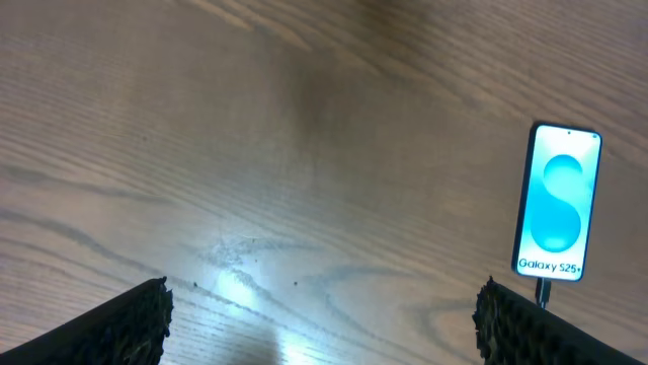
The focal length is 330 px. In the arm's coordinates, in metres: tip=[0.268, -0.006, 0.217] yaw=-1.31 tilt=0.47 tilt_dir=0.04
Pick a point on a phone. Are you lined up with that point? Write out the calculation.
Phone: at (563, 151)
Going straight down, the gripper lands at: (299, 217)
Offset right in the image ≈ 0.270 m
Offset up in the image ≈ 0.069 m
Image right, in the arm's axes = (cos(yaw), sin(yaw)) = (cos(-1.31), sin(-1.31)) = (0.258, -0.966)
Image up, in the arm's axes = (-sin(yaw), cos(yaw)) = (0.966, 0.258)
Move = offset right × image right + offset up × image up = 0.270 × (0.258, -0.966) + 0.069 × (0.966, 0.258) = (0.136, -0.243) m
New position = tip + move = (0.268, -0.006) + (0.136, -0.243) = (0.404, -0.249) m
Length of the move = √(0.136² + (-0.243)²) = 0.278 m
Lined up (within 0.02 m)? 0.278 ≥ 0.02, so no
